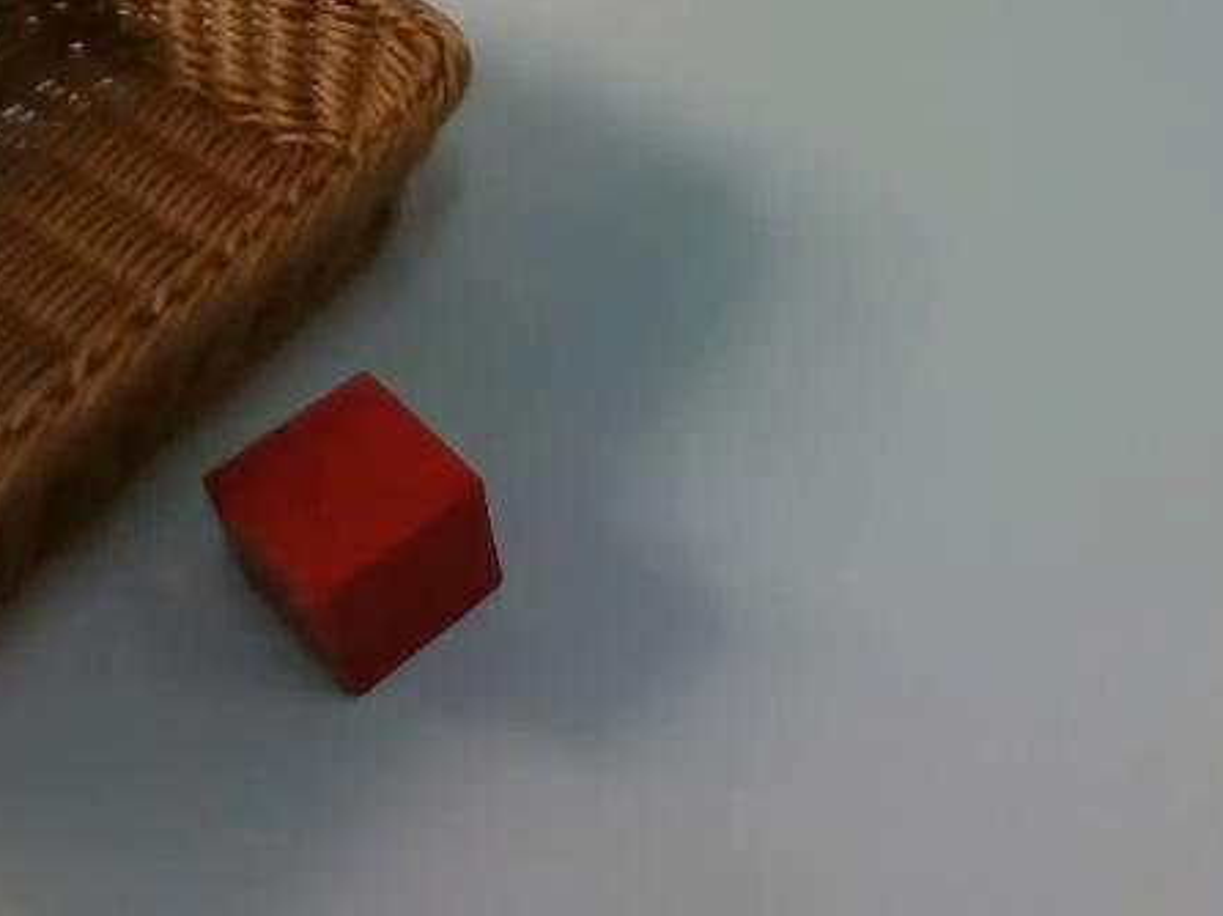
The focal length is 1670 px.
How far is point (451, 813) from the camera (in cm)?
42.0
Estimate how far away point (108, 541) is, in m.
0.471
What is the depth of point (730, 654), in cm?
44.8
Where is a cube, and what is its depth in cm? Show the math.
Location: (355, 530)
Edges: (284, 425), (444, 630)
Size in the image = √((444 − 284)² + (630 − 425)²) = 260 px
Real size ≈ 6.9 cm
Distance from the camera = focal length × real size / size in the image = 1670 × 6.9 / 260 = 44.3 cm
